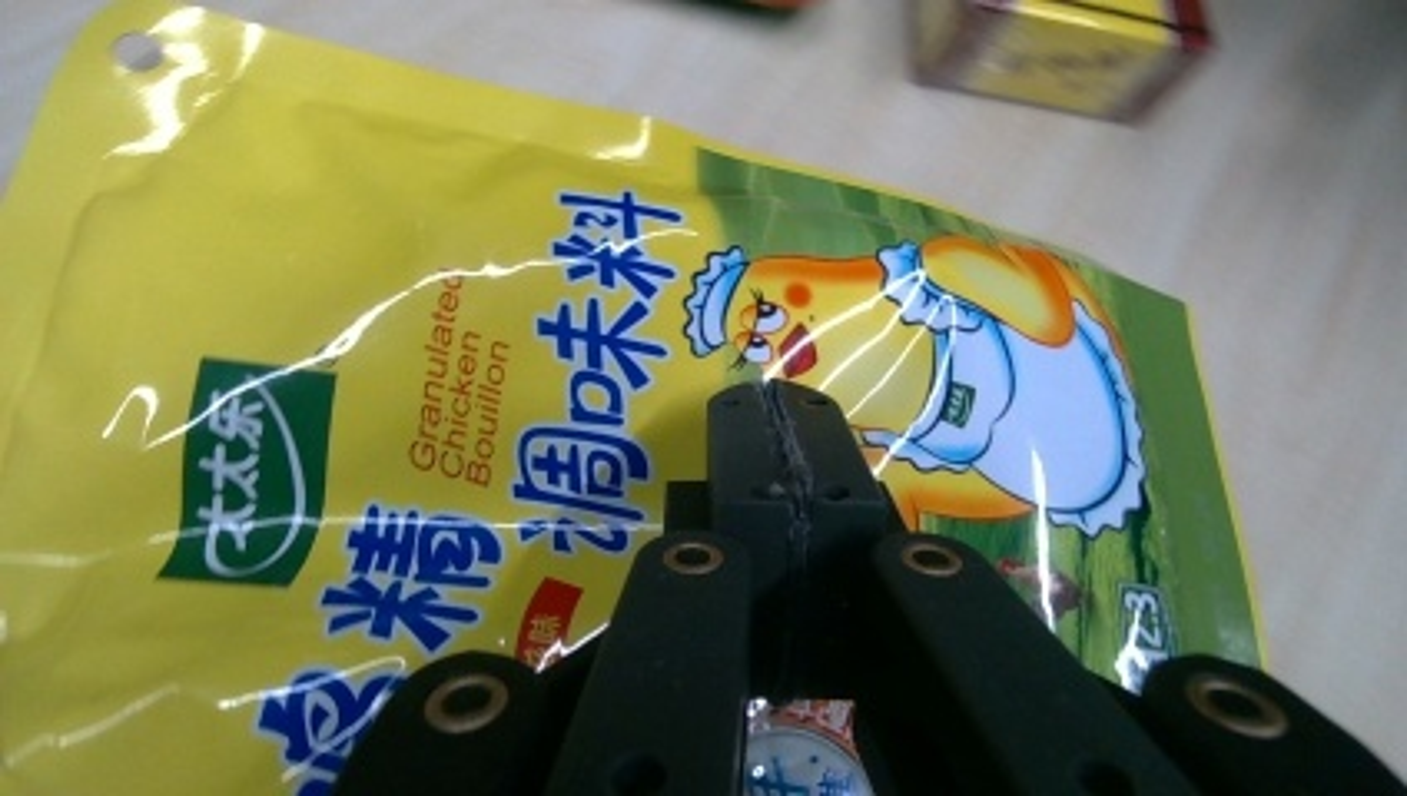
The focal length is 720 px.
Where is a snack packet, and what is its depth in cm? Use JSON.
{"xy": [396, 290], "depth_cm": 9.5}
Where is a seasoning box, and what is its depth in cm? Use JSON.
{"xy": [1093, 58], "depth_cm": 15.6}
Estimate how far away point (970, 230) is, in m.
0.127
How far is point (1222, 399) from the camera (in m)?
0.147
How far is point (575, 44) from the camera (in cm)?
15.3
